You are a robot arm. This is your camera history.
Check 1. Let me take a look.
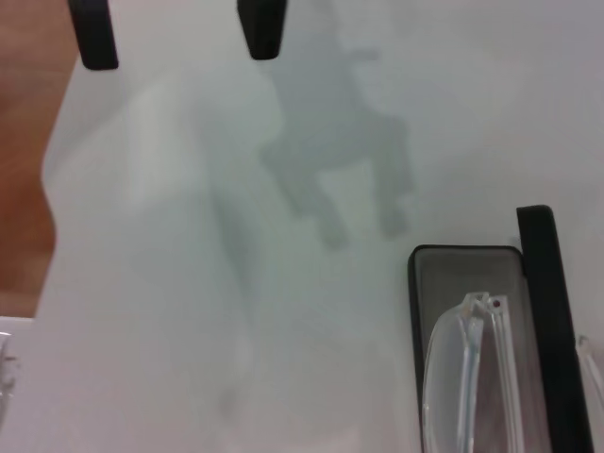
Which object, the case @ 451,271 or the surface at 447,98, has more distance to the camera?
The surface at 447,98.
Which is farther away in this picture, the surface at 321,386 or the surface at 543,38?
The surface at 543,38.
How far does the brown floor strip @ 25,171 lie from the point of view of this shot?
Around 14.0 in.
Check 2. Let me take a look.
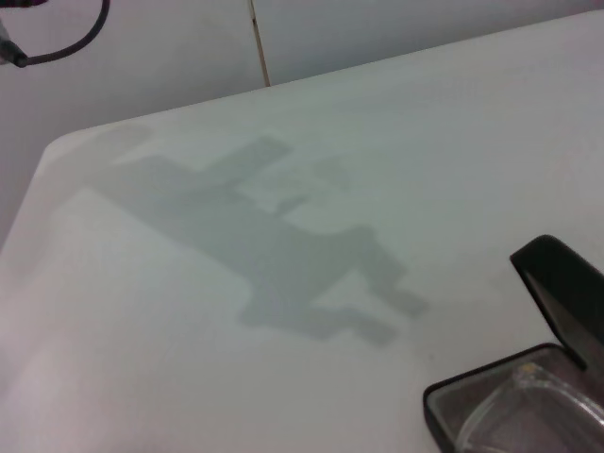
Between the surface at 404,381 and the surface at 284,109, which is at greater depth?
The surface at 284,109.
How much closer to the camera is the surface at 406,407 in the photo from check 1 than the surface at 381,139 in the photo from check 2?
5.4 in.
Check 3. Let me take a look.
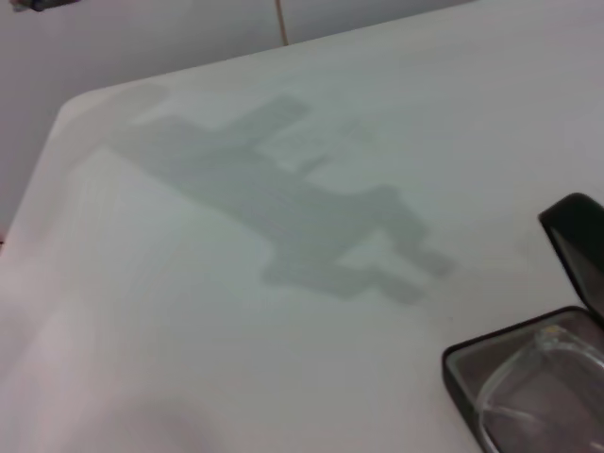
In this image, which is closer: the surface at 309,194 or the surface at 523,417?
The surface at 523,417.
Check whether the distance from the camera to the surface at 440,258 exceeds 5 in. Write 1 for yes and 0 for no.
1
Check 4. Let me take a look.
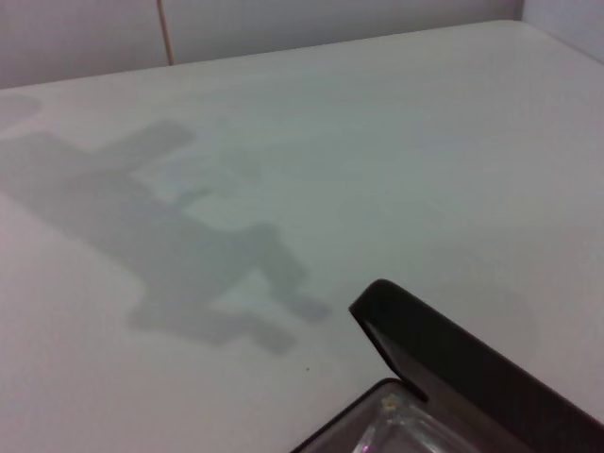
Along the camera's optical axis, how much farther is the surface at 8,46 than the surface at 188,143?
Around 3.6 in.
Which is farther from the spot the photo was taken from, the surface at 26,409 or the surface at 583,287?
The surface at 583,287.
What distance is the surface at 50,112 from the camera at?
Around 19.1 in.
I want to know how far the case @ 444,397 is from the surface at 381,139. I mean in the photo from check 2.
Around 10.3 in.
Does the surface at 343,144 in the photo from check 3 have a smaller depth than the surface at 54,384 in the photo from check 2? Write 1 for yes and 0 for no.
0
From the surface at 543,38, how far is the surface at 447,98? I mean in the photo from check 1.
Around 3.6 in.
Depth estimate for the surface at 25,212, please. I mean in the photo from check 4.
Around 14.5 in.
